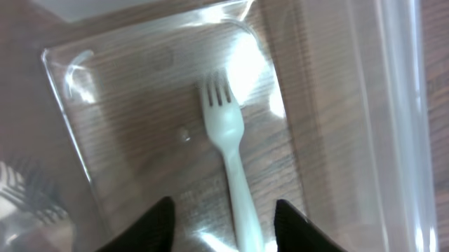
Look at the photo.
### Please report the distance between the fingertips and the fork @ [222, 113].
around 8.8 centimeters

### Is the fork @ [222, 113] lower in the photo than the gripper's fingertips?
no

